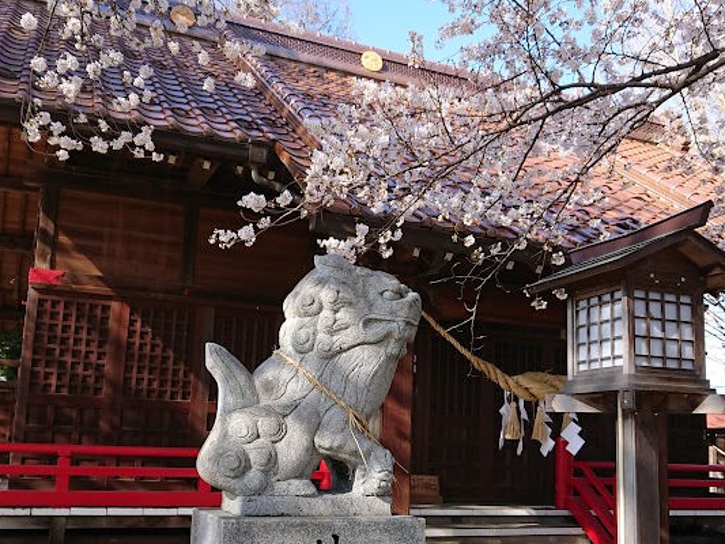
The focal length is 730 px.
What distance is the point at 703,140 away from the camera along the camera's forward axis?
8005 mm

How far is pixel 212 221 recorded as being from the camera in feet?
28.9

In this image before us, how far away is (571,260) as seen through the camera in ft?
16.5

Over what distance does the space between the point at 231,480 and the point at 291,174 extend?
4.45m

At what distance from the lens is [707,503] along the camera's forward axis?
9.34 m

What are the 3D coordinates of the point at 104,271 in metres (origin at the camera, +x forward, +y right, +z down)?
(8.33, -2.94, 0.00)

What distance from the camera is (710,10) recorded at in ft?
21.9

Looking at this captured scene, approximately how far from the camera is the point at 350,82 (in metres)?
12.4

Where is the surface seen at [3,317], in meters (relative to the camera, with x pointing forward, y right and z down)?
(15.94, -7.82, 1.00)

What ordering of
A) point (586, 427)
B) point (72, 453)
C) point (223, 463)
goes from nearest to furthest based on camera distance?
point (223, 463) → point (72, 453) → point (586, 427)

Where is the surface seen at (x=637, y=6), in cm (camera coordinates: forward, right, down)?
(610, 225, -217)

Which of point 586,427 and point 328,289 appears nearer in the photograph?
point 328,289

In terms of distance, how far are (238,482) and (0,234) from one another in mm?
9118

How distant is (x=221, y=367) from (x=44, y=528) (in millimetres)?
4604

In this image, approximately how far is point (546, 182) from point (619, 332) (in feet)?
19.0

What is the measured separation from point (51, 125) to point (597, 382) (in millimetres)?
5309

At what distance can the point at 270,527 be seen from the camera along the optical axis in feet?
11.1

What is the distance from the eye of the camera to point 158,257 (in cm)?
857

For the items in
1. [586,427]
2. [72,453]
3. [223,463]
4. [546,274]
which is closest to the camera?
[223,463]

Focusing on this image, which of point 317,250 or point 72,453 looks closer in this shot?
point 72,453

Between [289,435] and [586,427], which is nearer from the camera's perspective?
[289,435]

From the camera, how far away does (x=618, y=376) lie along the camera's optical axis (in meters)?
4.31

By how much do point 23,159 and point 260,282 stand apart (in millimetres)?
3062
